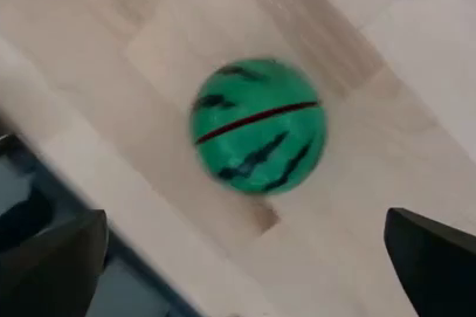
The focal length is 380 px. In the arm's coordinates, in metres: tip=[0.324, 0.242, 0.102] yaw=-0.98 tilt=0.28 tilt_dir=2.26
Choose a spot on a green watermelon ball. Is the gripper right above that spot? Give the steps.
Green watermelon ball: at (259, 124)
Going straight down, the gripper lands at: (266, 167)
Error right in the picture ≈ -0.003 m
Error up in the picture ≈ 0.017 m
Picture right, in the arm's axes = (cos(yaw), sin(yaw)) = (cos(-0.98), sin(-0.98)) = (0.557, -0.830)
Picture up, in the arm's axes = (-sin(yaw), cos(yaw)) = (0.830, 0.557)
Move = error right × picture right + error up × picture up = -0.003 × (0.557, -0.830) + 0.017 × (0.830, 0.557) = (0.012, 0.012) m
New position = tip + move = (0.324, 0.242) + (0.012, 0.012) = (0.336, 0.254) m
Distance to move = √(0.012² + 0.012²) = 0.017 m
Lined up (within 0.02 m)? 0.017 < 0.02, so yes
